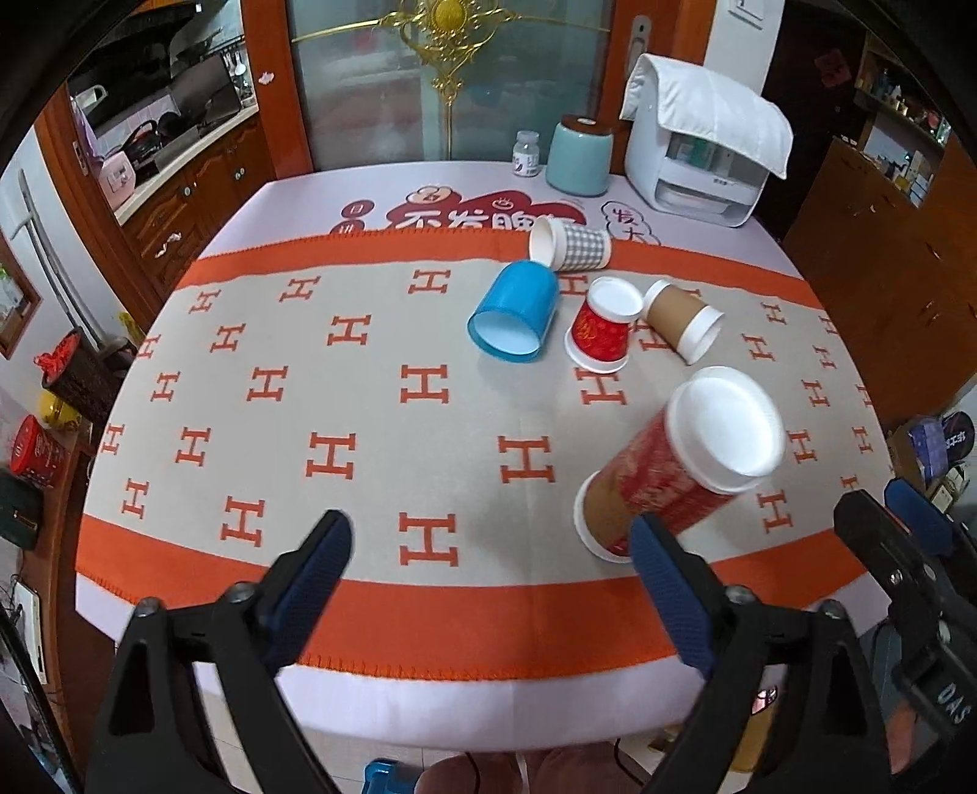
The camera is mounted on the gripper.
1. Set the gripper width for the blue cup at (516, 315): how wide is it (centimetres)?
About 7.2 centimetres.
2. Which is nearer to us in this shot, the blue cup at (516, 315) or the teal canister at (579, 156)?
The blue cup.
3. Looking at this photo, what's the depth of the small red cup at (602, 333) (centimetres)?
About 34.4 centimetres.
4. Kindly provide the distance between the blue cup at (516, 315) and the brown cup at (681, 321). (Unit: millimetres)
About 186 millimetres.
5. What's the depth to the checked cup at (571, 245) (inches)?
About 16.1 inches.
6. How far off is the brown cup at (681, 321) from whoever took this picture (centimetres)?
About 36.1 centimetres.
